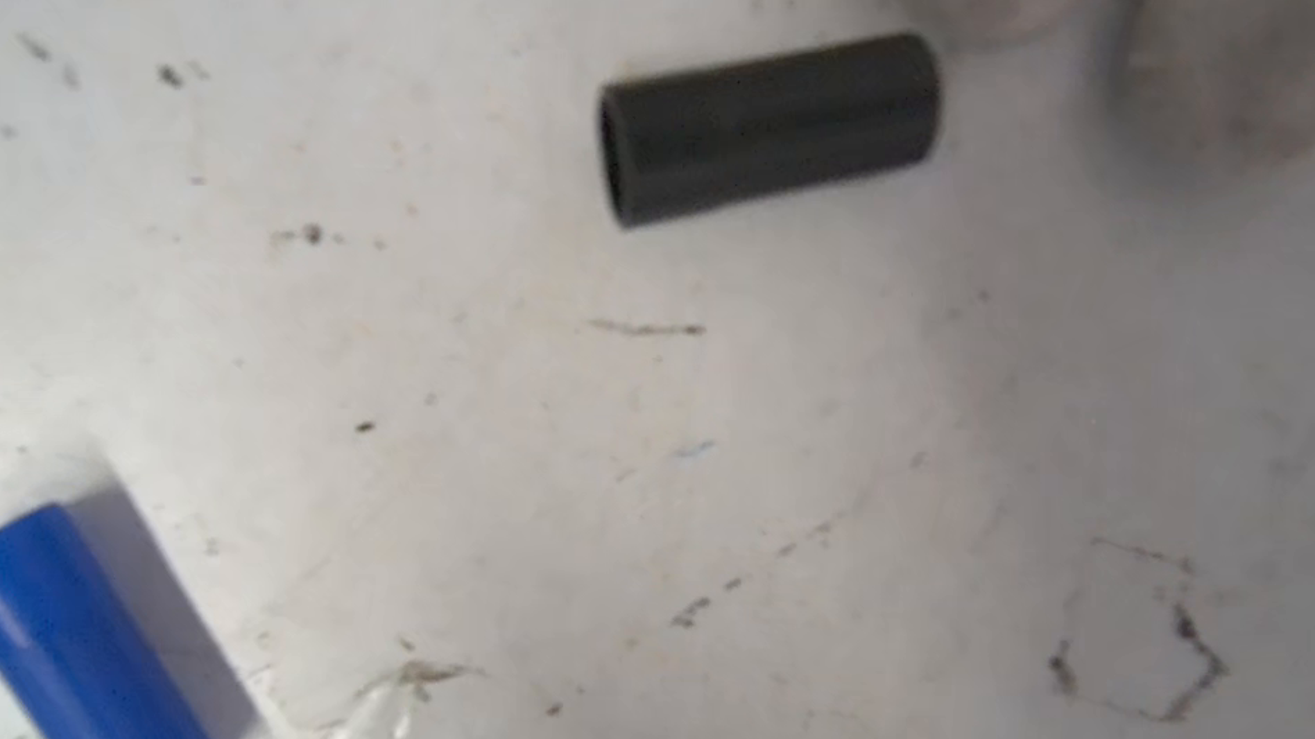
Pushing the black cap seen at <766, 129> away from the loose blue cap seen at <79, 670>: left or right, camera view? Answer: Right
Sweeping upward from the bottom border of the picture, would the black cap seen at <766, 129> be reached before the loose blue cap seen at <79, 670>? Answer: No
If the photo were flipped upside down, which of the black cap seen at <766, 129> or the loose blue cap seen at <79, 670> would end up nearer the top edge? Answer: The loose blue cap
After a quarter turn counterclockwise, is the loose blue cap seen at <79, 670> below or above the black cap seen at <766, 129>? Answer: Below
